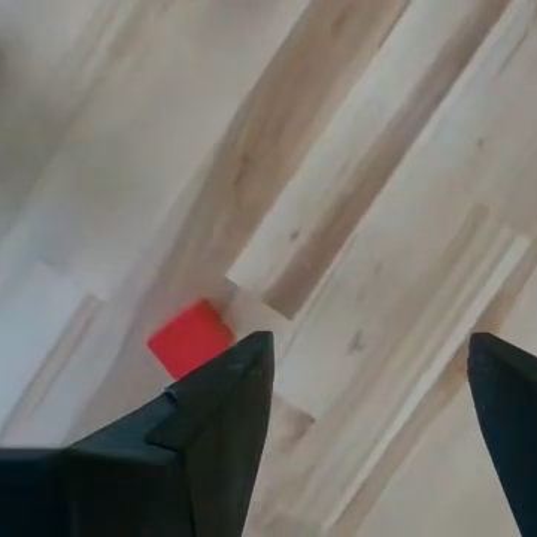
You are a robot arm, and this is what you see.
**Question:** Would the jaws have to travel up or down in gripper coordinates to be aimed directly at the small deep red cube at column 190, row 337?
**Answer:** Down.

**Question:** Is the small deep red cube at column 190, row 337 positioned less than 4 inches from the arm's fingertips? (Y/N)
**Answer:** N.

